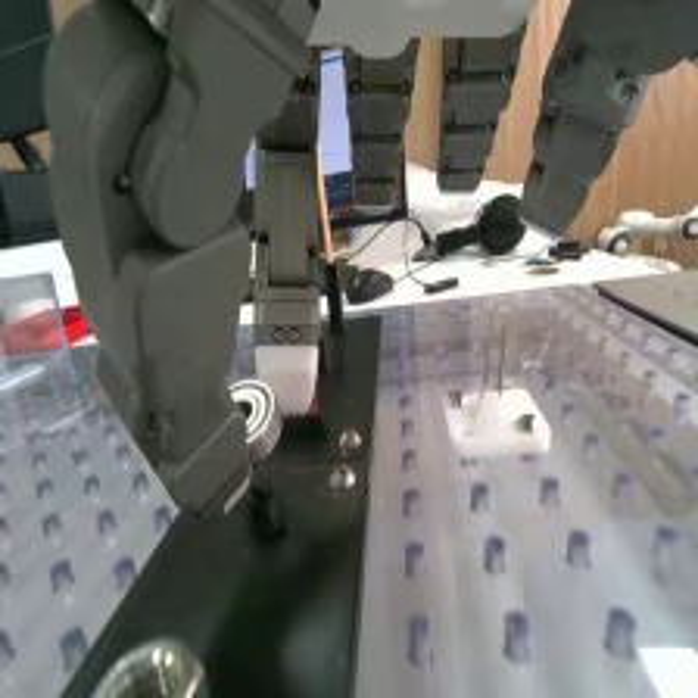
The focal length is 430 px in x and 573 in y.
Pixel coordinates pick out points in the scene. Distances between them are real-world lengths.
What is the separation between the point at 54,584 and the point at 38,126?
1.313 m

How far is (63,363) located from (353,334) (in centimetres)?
27.6

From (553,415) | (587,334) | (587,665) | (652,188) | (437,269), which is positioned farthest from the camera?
(652,188)

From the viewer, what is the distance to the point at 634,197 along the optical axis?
2355 mm

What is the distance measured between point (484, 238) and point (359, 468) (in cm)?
84.6

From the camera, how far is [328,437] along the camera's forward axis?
189mm

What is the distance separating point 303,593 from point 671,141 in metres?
2.930

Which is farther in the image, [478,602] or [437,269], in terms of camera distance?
[437,269]

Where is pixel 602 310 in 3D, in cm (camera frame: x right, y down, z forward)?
(18.5, -2.1, 31.5)

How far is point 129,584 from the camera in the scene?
14.1 cm

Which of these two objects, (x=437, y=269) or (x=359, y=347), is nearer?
(x=359, y=347)

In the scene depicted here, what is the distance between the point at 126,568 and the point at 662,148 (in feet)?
9.580

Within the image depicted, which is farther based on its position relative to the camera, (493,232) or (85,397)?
(493,232)

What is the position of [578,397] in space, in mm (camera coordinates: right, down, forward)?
(110, 18, 208)

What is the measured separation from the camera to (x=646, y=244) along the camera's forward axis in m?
2.415

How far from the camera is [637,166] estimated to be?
2322 mm

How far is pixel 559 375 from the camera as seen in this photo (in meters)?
0.232

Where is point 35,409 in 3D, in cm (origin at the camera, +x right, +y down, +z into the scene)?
(-22.2, 3.3, 29.5)

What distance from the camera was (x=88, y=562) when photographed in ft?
0.500

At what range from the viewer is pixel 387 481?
17.0 cm

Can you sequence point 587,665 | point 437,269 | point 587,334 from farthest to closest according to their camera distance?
point 437,269
point 587,334
point 587,665

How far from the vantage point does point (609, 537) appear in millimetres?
130

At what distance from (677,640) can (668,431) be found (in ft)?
0.305
